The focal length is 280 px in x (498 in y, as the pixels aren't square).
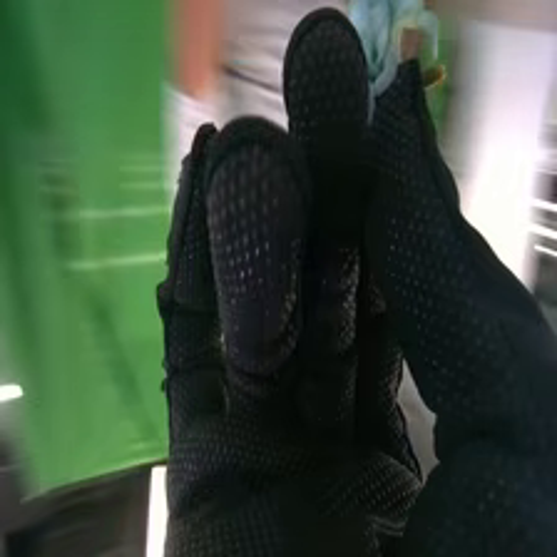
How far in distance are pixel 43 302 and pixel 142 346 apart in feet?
1.27

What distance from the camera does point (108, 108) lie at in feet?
3.49

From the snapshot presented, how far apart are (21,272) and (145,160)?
1.695 ft

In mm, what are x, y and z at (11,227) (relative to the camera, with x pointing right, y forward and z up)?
(-998, 1031, 103)

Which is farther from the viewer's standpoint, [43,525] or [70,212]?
[43,525]

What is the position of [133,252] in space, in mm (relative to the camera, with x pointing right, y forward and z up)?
(-648, 1224, 60)

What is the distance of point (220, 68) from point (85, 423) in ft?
3.91

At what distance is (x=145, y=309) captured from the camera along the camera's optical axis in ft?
4.24

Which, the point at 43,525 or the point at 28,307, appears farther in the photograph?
the point at 43,525

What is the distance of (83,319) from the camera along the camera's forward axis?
1.20 m

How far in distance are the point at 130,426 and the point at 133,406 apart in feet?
0.19

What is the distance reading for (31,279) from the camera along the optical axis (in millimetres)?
1087

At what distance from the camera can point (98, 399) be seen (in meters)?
1.27

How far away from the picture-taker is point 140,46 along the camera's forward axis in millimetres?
1033

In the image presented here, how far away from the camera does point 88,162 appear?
1.09 meters

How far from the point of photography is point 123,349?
50.72 inches

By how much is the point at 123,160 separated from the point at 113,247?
22.0cm

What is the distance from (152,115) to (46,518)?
2.08 m

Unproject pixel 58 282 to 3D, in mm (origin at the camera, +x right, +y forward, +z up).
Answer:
(-907, 1133, -12)

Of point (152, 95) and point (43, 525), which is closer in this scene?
point (152, 95)

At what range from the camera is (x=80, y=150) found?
1.07 meters
